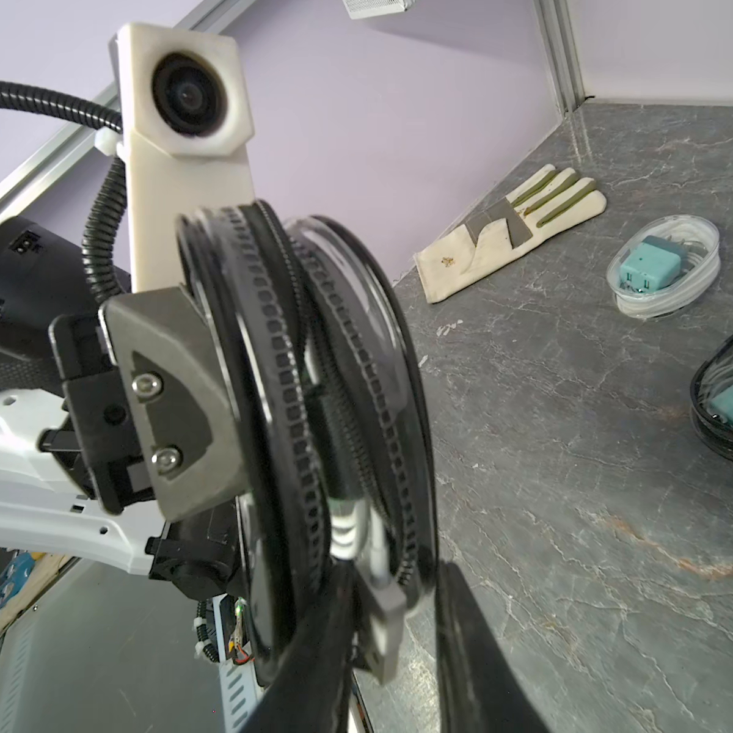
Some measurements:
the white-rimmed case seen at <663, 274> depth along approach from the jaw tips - 0.314 metres
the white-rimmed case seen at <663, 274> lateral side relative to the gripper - Right
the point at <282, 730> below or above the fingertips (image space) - Below
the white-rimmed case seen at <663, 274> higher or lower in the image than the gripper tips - Higher
